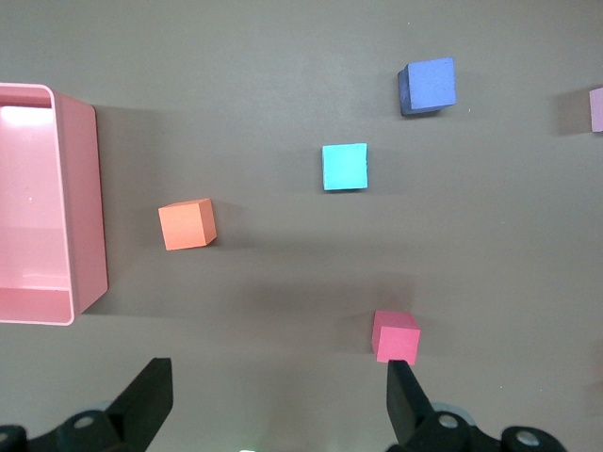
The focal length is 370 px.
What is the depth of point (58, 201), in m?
0.574
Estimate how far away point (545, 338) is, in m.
0.597
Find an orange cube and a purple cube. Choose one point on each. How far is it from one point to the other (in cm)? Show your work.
Orange cube: pixel (186, 223), depth: about 51.8 cm
Purple cube: pixel (429, 86), depth: about 47.1 cm
Gap in the image plane: about 37.5 cm
Depth gap = 51.8 - 47.1 = 4.7 cm
Straight-line distance = sqrt(gap in the image plane^2 + depth gap^2) = sqrt(37.5^2 + 4.7^2) = 37.8 cm
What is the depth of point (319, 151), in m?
0.550
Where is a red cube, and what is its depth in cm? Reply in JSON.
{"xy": [397, 337], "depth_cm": 54.1}
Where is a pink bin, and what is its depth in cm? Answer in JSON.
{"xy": [84, 217], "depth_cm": 52.4}
